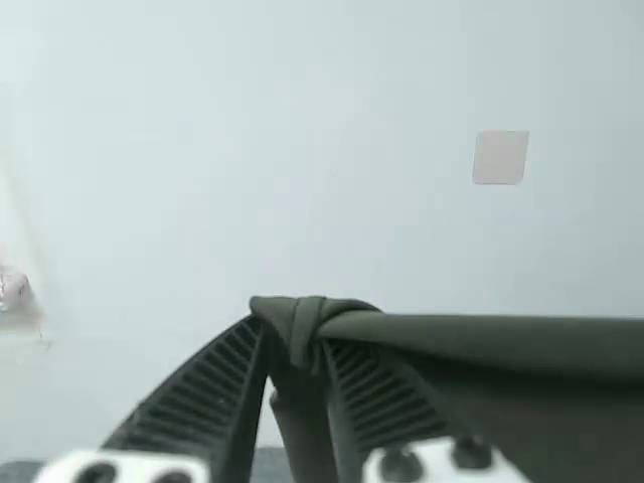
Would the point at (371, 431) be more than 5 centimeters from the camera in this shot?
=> Yep
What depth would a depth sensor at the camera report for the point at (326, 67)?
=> 48.5 centimeters
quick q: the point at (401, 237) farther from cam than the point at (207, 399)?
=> Yep
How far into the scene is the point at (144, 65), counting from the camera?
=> 49.0 centimeters
